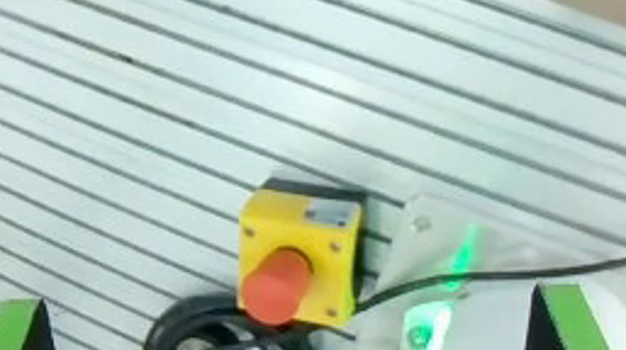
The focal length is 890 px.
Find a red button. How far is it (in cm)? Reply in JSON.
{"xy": [274, 288], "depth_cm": 52.0}
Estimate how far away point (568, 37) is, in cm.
51.0
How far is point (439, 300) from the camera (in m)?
0.567
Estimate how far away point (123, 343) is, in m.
0.711
